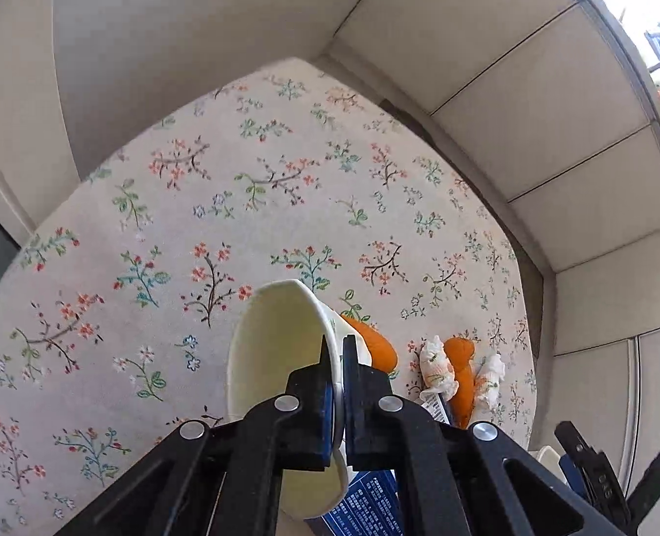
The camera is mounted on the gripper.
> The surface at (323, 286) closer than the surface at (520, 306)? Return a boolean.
true
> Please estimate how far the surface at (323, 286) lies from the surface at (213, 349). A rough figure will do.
about 10 cm
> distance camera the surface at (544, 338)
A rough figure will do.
about 91 cm
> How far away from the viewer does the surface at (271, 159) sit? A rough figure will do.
about 26 cm
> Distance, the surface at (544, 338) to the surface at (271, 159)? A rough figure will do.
about 114 cm
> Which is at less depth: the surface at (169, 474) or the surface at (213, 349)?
the surface at (169, 474)
